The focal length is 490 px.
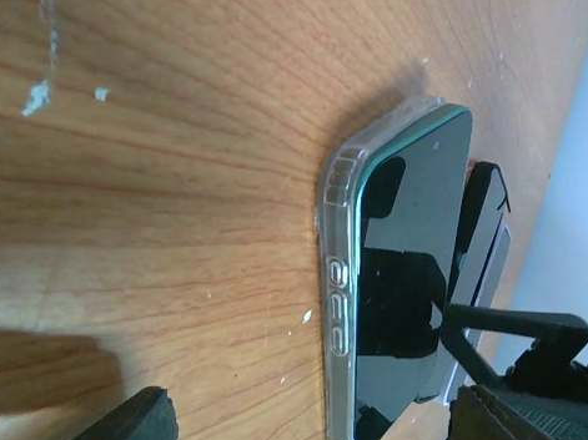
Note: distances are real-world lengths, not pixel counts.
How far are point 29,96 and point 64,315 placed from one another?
0.114 feet

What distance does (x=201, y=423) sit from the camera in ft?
0.393

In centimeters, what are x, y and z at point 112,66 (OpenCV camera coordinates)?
(-2.8, -2.3, 7.6)

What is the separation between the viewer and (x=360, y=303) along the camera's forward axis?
152 mm

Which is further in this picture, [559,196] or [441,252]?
[559,196]

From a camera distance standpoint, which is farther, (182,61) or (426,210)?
(426,210)

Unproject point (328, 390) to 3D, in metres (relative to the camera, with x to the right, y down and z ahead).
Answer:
(0.013, 0.062, 0.176)

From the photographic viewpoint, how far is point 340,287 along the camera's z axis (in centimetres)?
14.8

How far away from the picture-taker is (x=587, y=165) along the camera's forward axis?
70.6 cm

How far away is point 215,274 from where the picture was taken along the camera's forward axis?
0.110 metres

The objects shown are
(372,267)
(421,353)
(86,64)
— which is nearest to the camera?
(86,64)

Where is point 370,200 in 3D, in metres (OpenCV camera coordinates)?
(0.021, -0.006, 0.137)

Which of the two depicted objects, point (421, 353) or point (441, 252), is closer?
point (441, 252)

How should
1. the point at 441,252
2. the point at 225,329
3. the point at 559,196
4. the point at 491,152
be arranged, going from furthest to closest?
1. the point at 559,196
2. the point at 491,152
3. the point at 441,252
4. the point at 225,329

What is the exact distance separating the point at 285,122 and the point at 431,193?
0.258ft

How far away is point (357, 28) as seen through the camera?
0.441 feet

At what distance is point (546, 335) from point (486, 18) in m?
0.158

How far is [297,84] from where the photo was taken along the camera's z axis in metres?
0.117

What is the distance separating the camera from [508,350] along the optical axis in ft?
2.411

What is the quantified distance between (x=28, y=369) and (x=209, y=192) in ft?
0.149

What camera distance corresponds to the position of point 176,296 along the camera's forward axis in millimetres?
101

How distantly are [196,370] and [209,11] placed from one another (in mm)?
77
